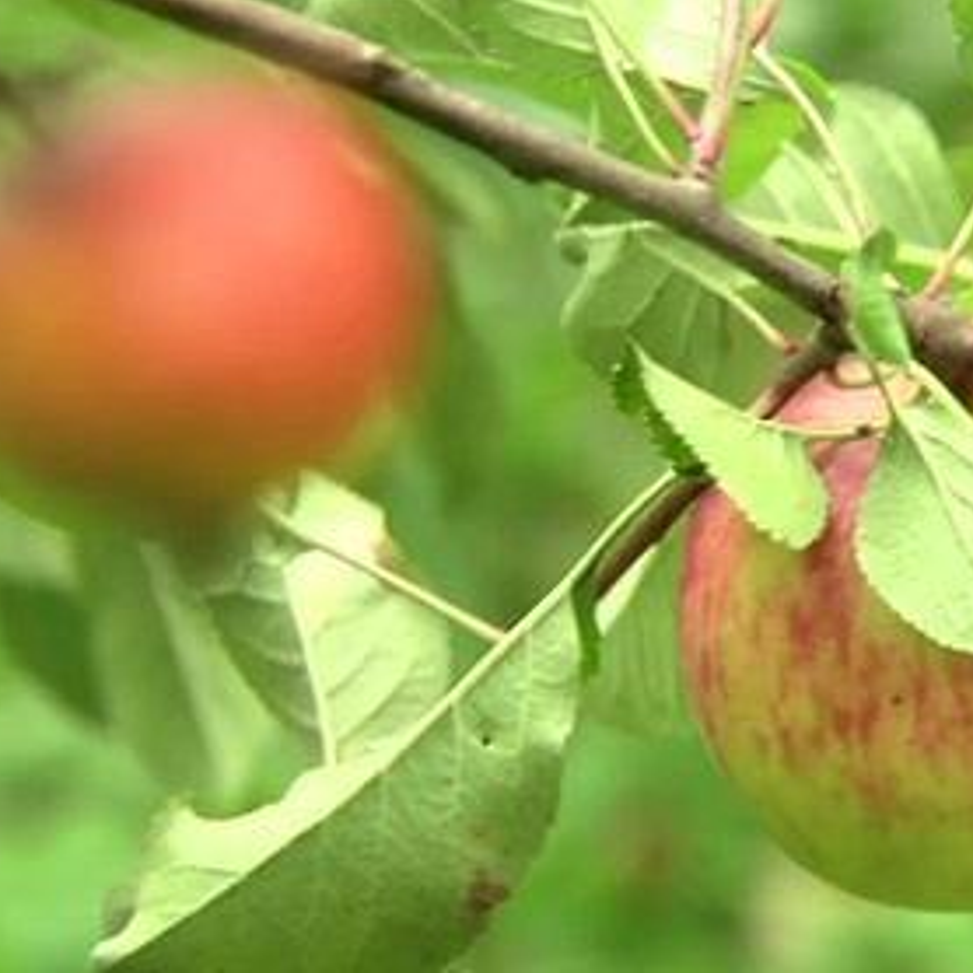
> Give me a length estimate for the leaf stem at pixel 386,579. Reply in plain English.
From one end to the other, the leaf stem at pixel 386,579 is roughly 0.035m.
